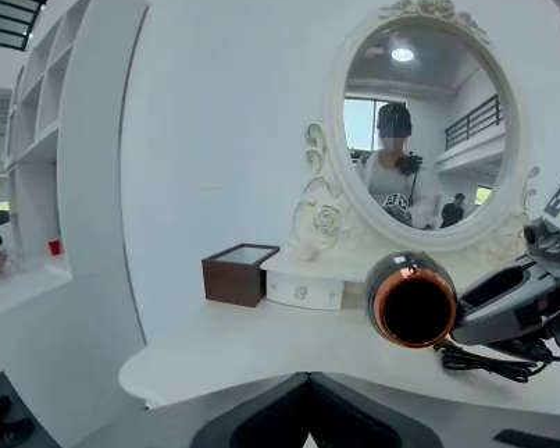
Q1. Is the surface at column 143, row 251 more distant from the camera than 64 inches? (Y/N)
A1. N

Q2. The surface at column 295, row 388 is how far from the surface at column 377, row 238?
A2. approx. 18 inches

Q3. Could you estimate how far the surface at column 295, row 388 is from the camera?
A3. approx. 3 inches

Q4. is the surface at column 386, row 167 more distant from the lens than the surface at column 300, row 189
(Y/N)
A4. N

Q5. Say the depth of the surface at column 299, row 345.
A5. approx. 12 inches

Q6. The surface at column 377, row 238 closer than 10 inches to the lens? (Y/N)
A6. N

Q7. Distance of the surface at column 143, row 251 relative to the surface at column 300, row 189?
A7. approx. 25 inches

